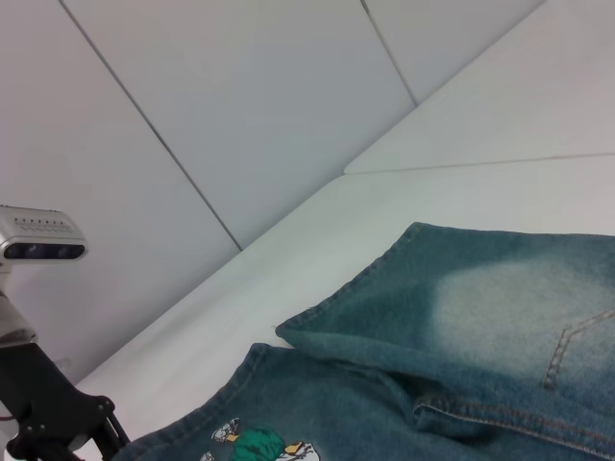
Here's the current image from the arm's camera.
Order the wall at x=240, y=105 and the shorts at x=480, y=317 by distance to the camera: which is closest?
The shorts

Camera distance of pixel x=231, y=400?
19.4 inches

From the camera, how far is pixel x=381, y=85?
37.9 inches

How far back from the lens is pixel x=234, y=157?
34.3 inches

